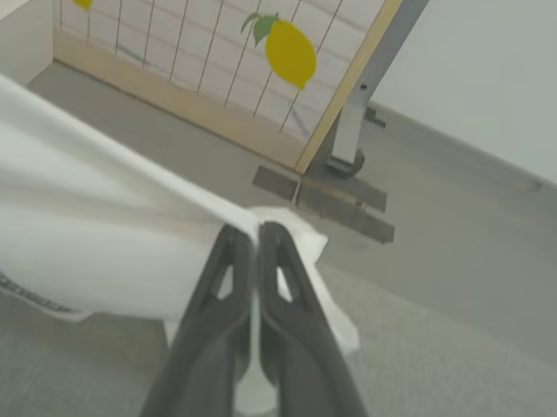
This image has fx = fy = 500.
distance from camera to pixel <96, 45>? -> 788 millimetres.
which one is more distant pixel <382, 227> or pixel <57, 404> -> Pixel <382, 227>.
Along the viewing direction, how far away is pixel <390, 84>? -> 910 millimetres.
